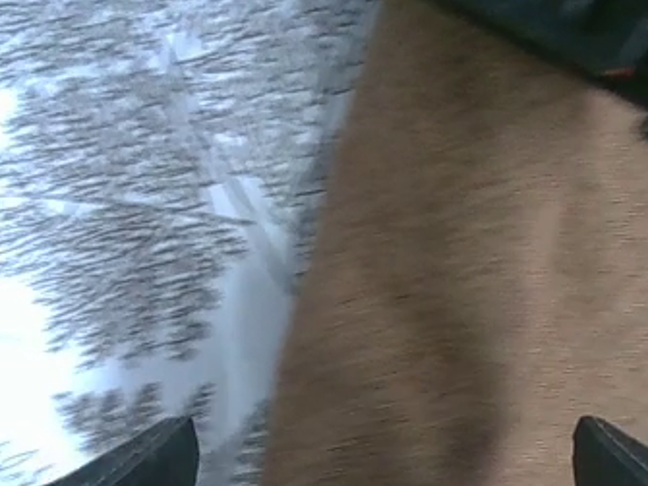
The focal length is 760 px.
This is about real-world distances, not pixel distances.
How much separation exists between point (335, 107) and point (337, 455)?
7.5cm

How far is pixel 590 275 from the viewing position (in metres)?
0.18

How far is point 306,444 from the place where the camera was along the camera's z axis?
159 mm

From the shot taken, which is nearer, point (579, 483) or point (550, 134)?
point (579, 483)

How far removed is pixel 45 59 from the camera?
6.52 inches

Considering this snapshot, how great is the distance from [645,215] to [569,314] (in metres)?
0.03

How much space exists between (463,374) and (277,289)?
1.80 inches

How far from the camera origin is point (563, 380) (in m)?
0.18

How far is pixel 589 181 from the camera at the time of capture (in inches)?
6.80

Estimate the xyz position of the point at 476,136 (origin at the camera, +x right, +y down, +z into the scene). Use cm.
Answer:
(3.2, -2.2, 16.1)

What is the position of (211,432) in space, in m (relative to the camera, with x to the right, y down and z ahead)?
(-0.026, 0.044, 0.174)

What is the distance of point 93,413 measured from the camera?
0.564 ft

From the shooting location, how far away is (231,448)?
17.5 cm

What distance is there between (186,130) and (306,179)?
27 millimetres

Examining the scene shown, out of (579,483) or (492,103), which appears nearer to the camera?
(579,483)

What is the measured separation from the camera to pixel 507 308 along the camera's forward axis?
0.539 feet

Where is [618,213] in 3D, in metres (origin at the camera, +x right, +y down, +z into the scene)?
(0.069, -0.007, 0.175)

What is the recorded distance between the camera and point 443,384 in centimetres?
16.1

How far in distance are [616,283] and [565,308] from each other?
0.045ft
